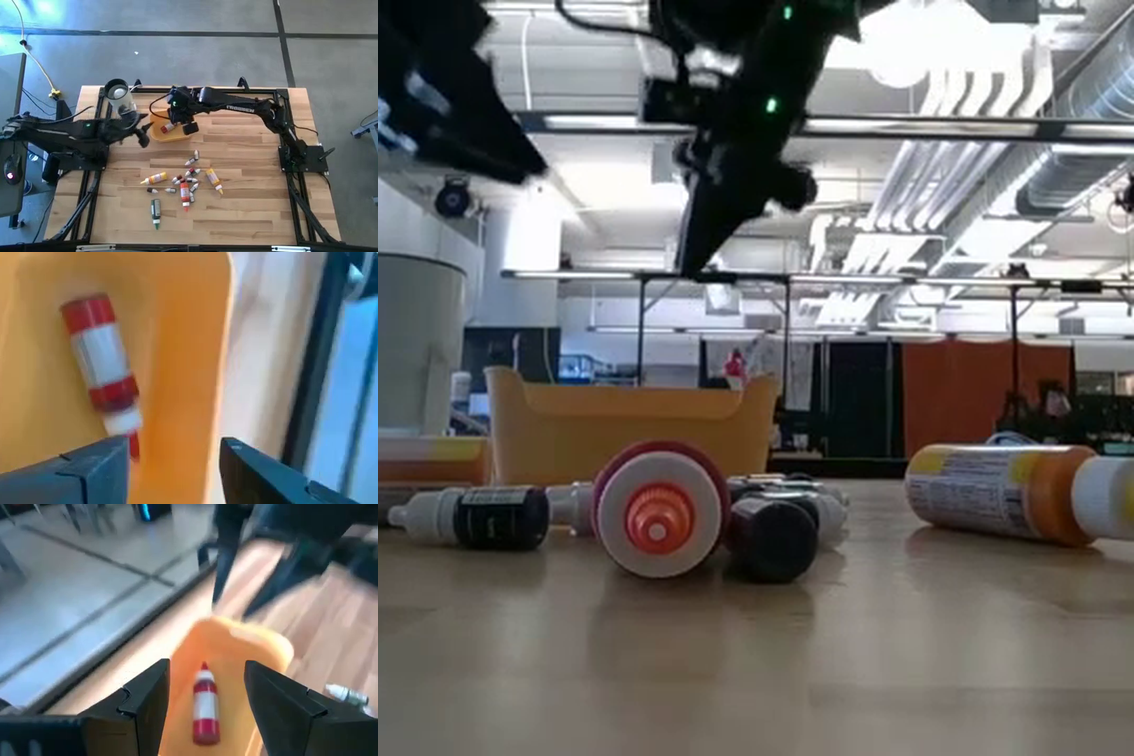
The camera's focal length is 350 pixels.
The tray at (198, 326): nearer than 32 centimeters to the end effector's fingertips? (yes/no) yes
